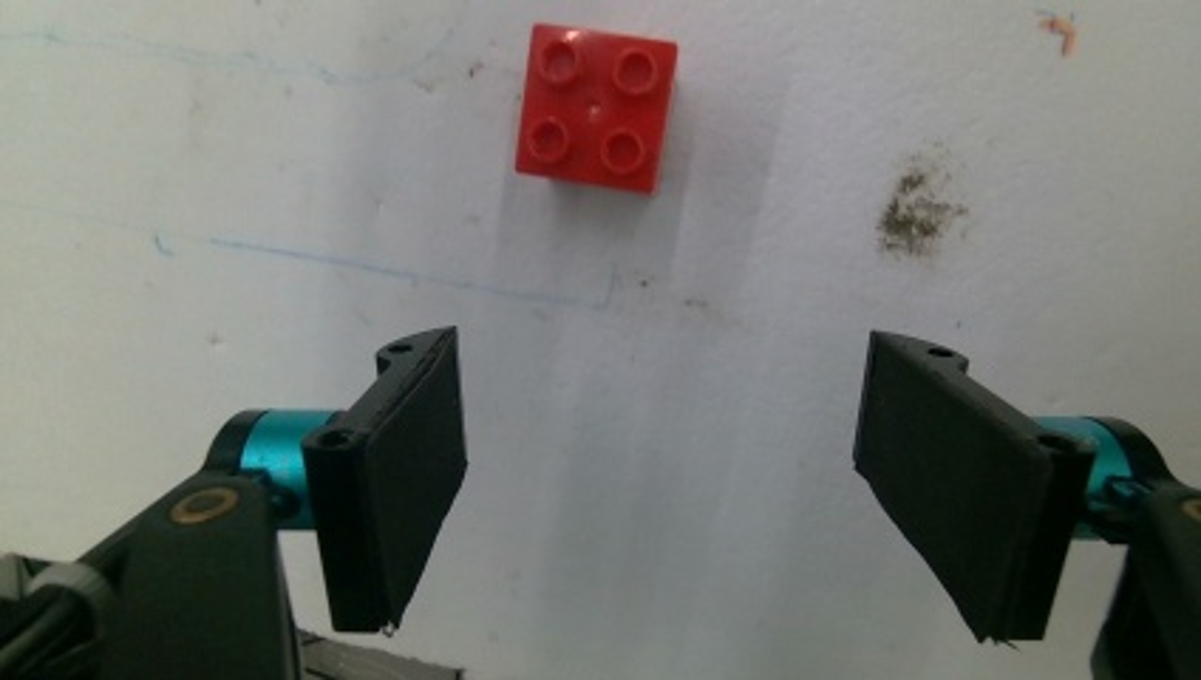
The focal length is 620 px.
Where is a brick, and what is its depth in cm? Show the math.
Pixel: (596, 109)
Edge pixels: (521, 96), (667, 119)
Size in pixels = √((667 - 521)² + (119 - 96)²) = 148 px
Real size ≈ 3.1 cm
Distance = focal length × real size / size in pixels = 620 × 3.1 / 148 = 13.0 cm
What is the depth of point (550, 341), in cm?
18.3
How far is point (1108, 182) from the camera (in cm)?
15.9
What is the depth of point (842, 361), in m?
0.176
